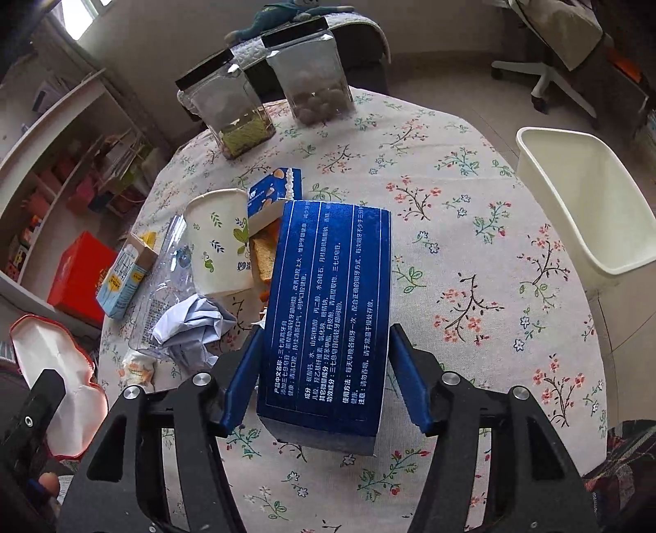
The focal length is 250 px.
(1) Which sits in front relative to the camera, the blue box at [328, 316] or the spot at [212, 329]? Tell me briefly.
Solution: That's the blue box at [328, 316].
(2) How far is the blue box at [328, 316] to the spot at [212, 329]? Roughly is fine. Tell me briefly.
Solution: ~0.10 m
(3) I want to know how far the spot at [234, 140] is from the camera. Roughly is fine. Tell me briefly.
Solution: 0.33 m.
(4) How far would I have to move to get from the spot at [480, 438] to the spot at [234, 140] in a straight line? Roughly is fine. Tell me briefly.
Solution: Best guess: 0.45 m.
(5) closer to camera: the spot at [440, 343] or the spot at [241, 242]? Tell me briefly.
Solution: The spot at [440, 343] is closest.
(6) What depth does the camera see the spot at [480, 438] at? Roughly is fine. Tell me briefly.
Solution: About 0.12 m from the camera.
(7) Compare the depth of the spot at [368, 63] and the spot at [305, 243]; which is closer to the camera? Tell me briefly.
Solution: the spot at [305, 243]
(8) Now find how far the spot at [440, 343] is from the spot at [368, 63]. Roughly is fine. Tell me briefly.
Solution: Looks like 0.63 m.
